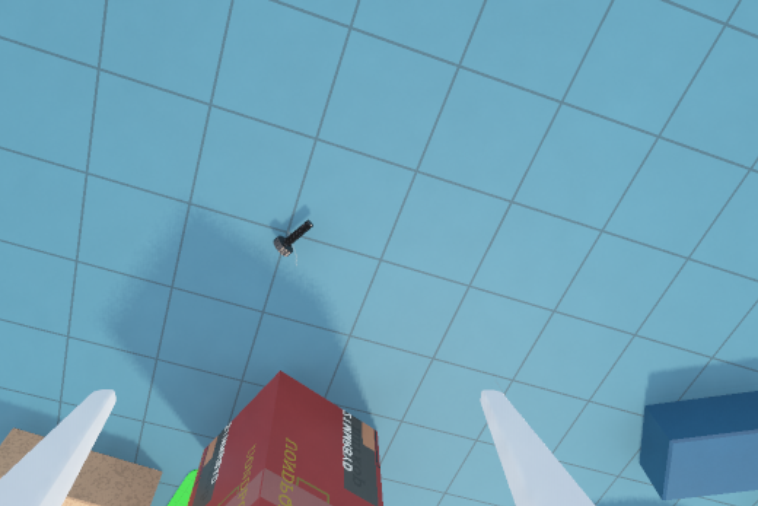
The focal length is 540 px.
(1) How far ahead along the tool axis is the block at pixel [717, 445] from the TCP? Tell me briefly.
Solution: I'd say 0.088 m.
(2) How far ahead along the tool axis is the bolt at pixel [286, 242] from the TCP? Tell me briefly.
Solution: I'd say 0.106 m.
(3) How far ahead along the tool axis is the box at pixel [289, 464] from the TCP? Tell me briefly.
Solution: I'd say 0.061 m.
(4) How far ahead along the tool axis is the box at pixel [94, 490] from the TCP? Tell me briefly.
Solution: I'd say 0.096 m.
